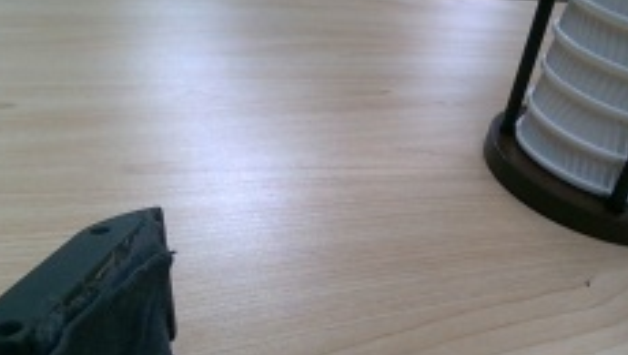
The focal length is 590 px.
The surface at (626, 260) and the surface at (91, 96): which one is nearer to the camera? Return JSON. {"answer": "surface at (626, 260)"}
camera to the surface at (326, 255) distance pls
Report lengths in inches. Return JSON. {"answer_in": 7.8}
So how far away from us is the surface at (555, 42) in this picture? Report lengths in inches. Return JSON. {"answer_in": 9.7}
